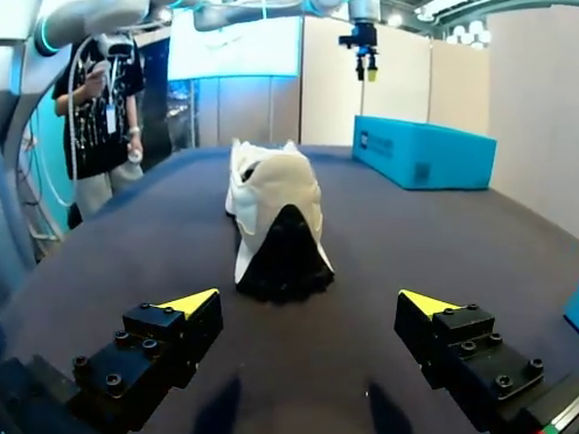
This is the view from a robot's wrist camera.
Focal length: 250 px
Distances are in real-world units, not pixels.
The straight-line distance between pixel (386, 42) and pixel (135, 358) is 2.706 m.
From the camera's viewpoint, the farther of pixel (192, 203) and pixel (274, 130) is pixel (274, 130).
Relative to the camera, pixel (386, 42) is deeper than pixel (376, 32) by 1.312 m.
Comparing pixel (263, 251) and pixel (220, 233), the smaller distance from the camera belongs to pixel (263, 251).
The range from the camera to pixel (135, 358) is 0.055 m.
